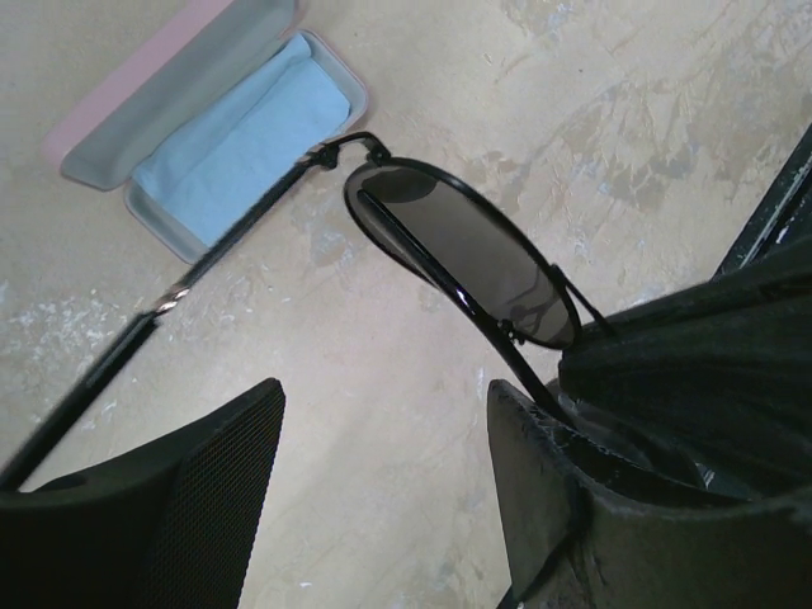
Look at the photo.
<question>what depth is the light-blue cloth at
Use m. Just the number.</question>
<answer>0.318</answer>
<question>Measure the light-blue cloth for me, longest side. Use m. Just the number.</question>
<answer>0.136</answer>
